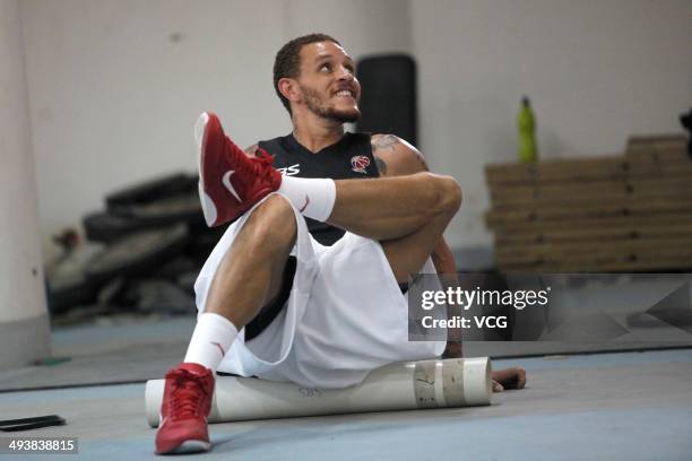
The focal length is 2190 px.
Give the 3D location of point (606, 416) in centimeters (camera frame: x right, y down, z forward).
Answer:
(67, 48, 564)

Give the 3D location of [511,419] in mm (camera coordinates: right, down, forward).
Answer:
(435, 497, 5746)

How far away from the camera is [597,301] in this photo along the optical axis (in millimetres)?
12406

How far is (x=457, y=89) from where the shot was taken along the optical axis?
19000 millimetres

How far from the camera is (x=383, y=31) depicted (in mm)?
16828

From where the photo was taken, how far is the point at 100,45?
65.3 ft

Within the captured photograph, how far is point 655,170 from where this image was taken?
17312mm

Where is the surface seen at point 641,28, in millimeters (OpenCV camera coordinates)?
(2496, -1704, 18469)

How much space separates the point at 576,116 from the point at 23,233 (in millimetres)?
8574

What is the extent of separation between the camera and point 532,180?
57.9 feet

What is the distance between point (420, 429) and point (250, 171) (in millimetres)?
804

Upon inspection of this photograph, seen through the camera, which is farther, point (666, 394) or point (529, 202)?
point (529, 202)

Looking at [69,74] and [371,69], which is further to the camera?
[69,74]

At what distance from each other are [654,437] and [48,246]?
50.5 ft

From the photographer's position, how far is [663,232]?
678 inches

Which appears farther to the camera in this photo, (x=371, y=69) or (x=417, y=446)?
(x=371, y=69)

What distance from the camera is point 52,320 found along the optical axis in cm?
1678

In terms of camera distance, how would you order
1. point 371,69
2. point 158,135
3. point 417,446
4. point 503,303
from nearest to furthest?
point 417,446, point 503,303, point 371,69, point 158,135

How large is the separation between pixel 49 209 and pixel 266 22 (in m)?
2.74

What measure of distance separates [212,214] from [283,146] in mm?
1668

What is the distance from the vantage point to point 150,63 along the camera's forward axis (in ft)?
65.1

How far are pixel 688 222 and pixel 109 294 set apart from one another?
4.59m

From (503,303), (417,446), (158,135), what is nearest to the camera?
(417,446)
